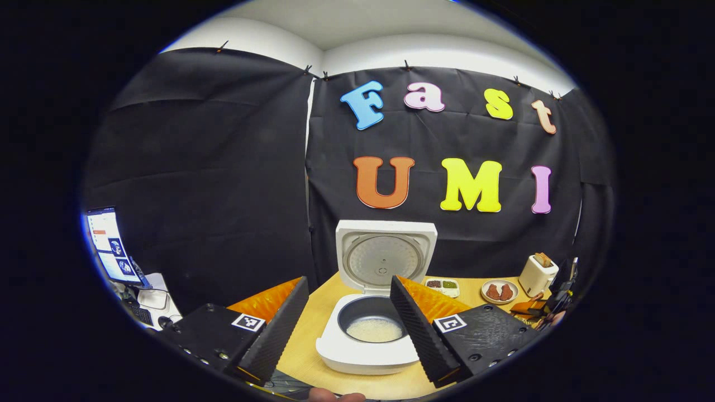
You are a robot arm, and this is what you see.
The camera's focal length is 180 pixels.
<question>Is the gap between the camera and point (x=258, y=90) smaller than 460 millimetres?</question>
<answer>no</answer>
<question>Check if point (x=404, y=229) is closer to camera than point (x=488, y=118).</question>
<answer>yes</answer>
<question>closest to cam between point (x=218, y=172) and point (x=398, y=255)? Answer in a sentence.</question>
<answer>Of point (x=398, y=255) and point (x=218, y=172), the one nearer the lens is point (x=398, y=255).</answer>
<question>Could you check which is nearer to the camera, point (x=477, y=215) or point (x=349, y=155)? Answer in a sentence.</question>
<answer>Comparing point (x=477, y=215) with point (x=349, y=155), the nearer to the camera is point (x=477, y=215).</answer>
